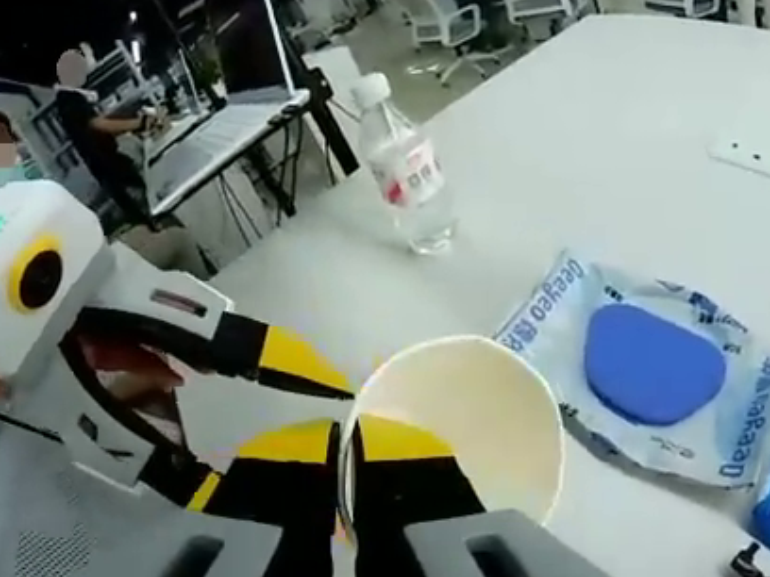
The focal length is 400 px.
- the bottle real width (m): 0.055
